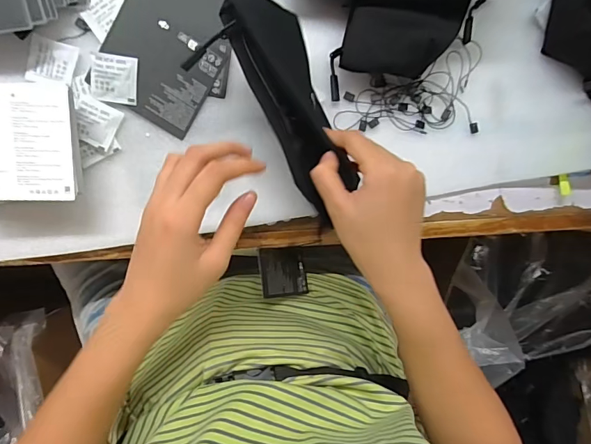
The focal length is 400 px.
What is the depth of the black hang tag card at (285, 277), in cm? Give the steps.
Opposite edges: (282, 248), (282, 298)
Actual size ≈ 5.3 cm
Apparent size = 298 - 248 = 50 px
Distance = focal length × actual size / apparent size = 400 × 5.3 / 50 = 42.4 cm
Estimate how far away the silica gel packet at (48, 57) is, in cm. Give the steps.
Opposite edges: (28, 56), (76, 67)
Actual size ≈ 4.5 cm
Apparent size = √((76 - 28)² + (67 - 56)²) = 49 px
Distance = focal length × actual size / apparent size = 400 × 4.5 / 49 = 36.7 cm
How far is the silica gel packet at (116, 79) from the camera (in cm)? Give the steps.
Opposite edges: (113, 54), (113, 104)
Actual size ≈ 4.5 cm
Apparent size = 104 - 54 = 50 px
Distance = focal length × actual size / apparent size = 400 × 4.5 / 50 = 36.0 cm
